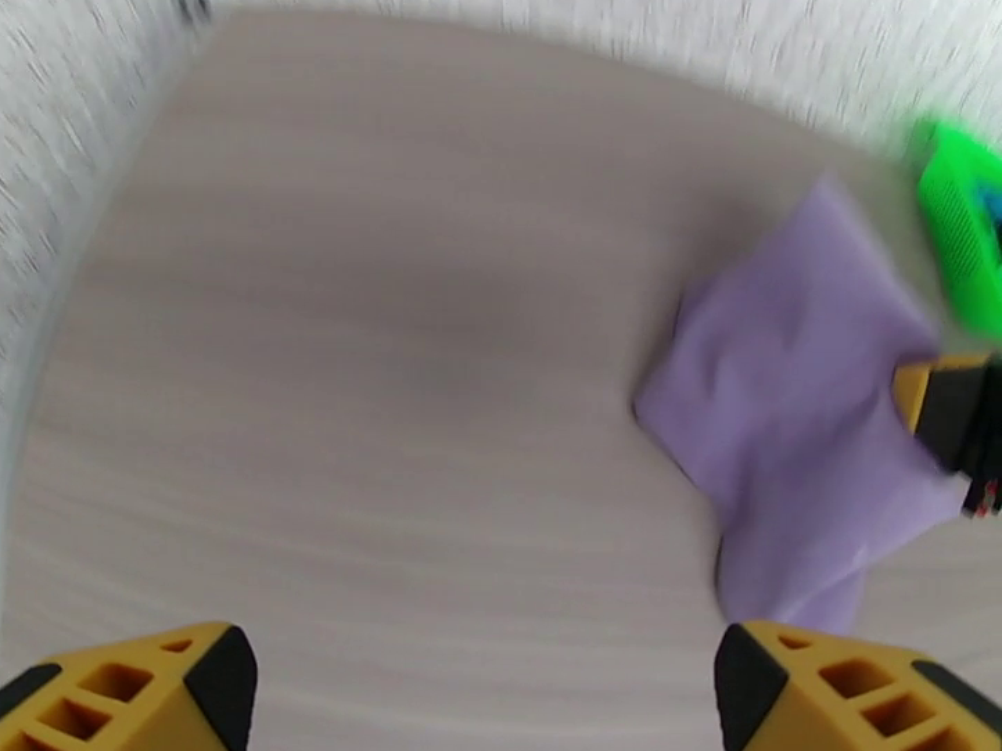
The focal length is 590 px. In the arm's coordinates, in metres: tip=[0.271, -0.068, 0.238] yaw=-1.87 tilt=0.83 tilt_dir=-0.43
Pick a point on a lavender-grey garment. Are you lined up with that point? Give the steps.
Lavender-grey garment: at (796, 396)
Spot straight below the gripper: (409, 614)
Error right in the image ~ 0.226 m
Error up in the image ~ 0.117 m
Image right, in the arm's axes = (cos(yaw), sin(yaw)) = (cos(-1.87), sin(-1.87)) = (-0.295, -0.956)
Image up, in the arm's axes = (-sin(yaw), cos(yaw)) = (0.956, -0.295)
Move = error right * image right + error up * image up = 0.226 * (-0.295, -0.956) + 0.117 * (0.956, -0.295) = (0.045, -0.251) m
New position = tip + move = (0.271, -0.068) + (0.045, -0.251) = (0.316, -0.319) m
Distance to move = sqrt(0.045**2 + (-0.251)**2) = 0.255 m
Lined up (within 0.02 m)? 0.255 >= 0.02, so no
